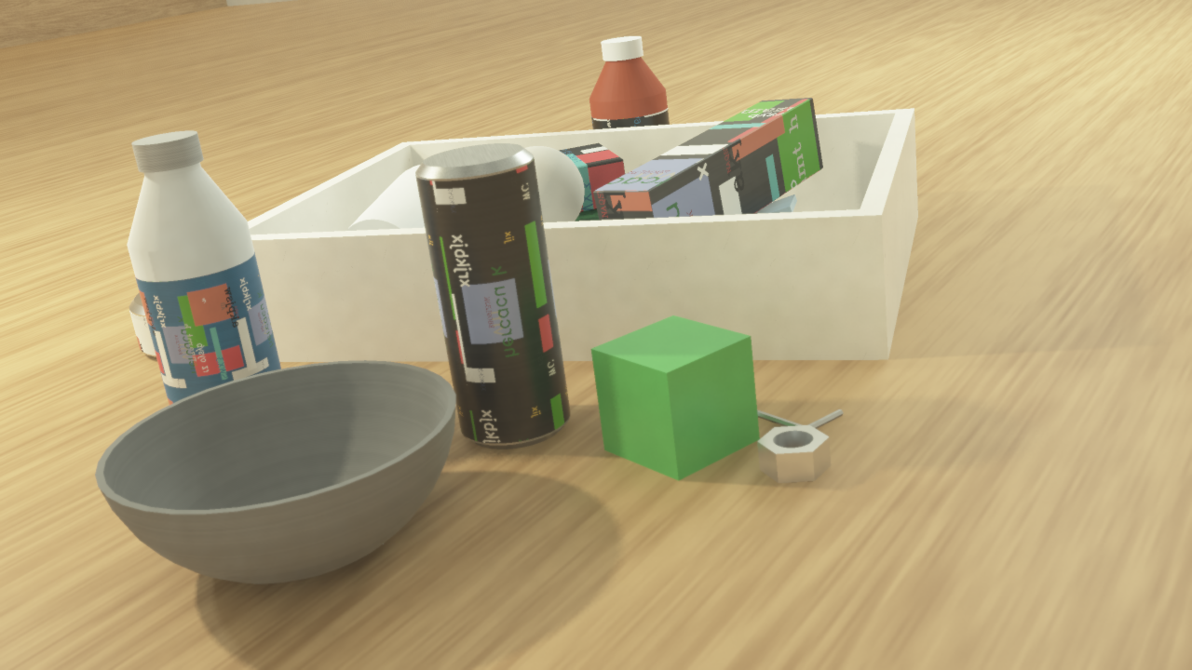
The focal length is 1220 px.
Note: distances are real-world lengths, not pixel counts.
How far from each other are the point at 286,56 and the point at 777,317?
6.800 feet

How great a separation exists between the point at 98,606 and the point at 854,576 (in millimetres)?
290

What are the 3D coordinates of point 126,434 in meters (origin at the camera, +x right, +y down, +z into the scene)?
(-0.193, 0.041, 0.501)

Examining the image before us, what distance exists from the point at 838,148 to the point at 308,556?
51.3 cm

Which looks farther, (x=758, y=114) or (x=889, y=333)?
(x=758, y=114)

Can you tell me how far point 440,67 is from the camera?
6.499 ft

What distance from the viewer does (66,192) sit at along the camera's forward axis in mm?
1337

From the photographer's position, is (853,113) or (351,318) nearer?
(351,318)

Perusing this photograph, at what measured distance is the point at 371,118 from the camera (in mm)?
1562

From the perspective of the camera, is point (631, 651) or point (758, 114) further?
point (758, 114)

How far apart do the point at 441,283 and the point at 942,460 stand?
0.749ft

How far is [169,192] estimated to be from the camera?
0.57m

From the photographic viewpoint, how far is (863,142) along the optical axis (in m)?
0.82

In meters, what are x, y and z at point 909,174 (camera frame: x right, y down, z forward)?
(0.196, -0.100, 0.764)

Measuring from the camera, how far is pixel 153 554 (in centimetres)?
51.2

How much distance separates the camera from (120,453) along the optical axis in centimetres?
49.2

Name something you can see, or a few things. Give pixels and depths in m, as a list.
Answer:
- cube (676,395): 0.505 m
- bowl (280,460): 0.545 m

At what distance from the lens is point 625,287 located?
638 millimetres
